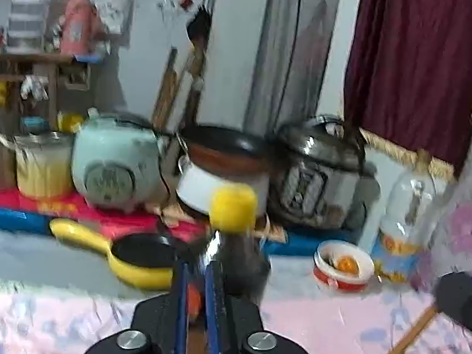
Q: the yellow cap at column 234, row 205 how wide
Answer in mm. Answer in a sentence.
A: The span of the yellow cap at column 234, row 205 from edge to edge is 34 mm.
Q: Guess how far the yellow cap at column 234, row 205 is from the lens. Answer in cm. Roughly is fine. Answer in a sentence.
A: Along the camera's viewing axis, the yellow cap at column 234, row 205 is 25 cm out.
